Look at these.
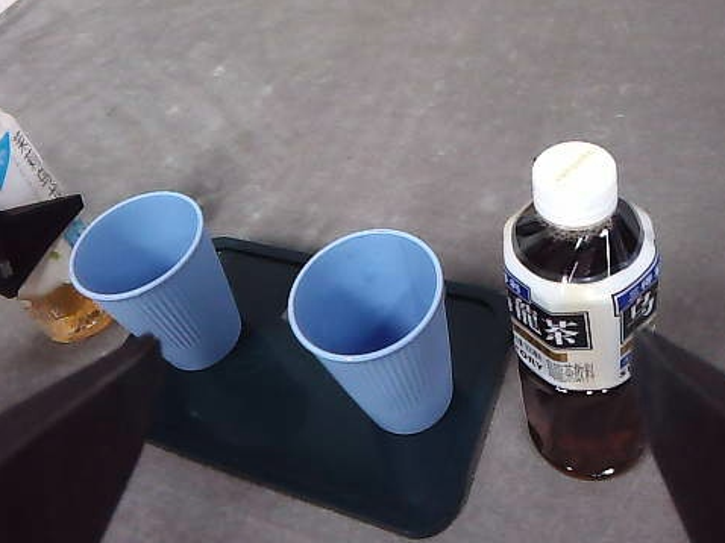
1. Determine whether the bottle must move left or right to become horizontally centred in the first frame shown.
left
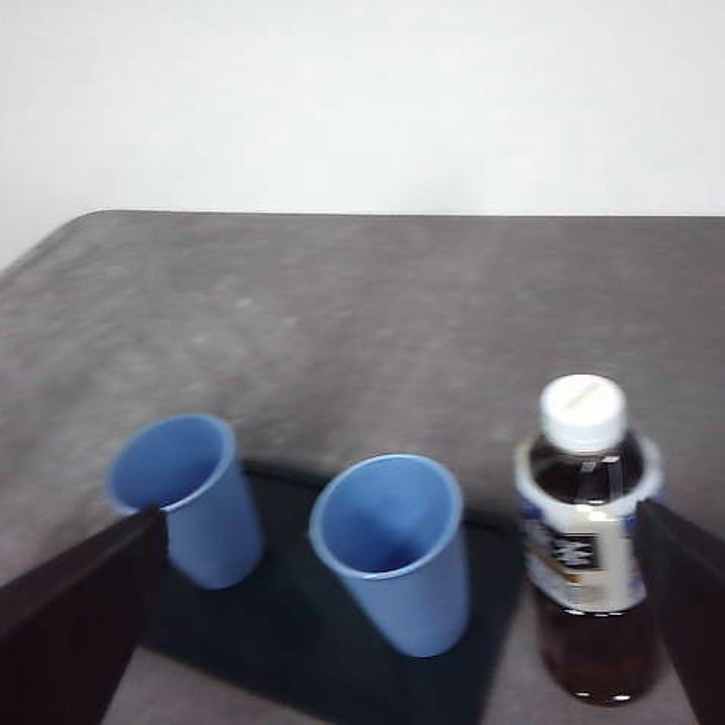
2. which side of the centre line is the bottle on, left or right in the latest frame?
right
